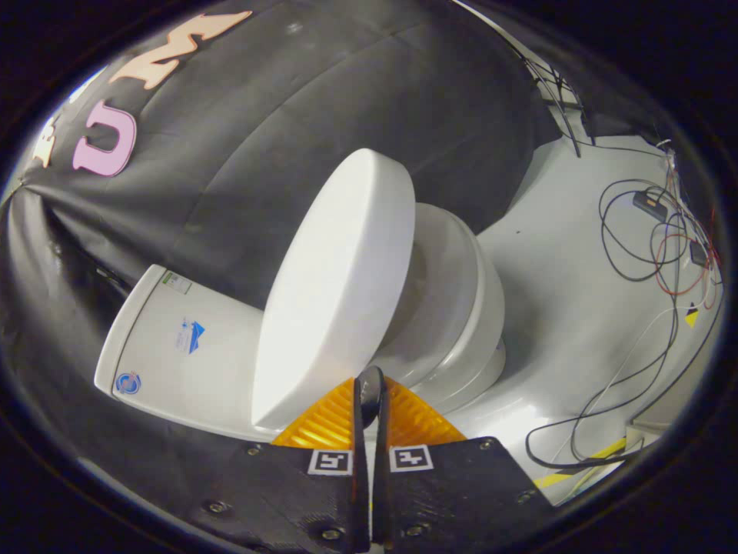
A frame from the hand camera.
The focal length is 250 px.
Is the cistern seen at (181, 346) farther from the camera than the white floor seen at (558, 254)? nope
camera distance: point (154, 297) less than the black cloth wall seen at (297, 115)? yep
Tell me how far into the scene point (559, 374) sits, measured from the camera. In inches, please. 13.3
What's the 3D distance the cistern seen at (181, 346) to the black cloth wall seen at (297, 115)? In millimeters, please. 617
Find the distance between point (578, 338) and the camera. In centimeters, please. 34.5
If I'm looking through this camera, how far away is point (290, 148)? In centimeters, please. 51.7
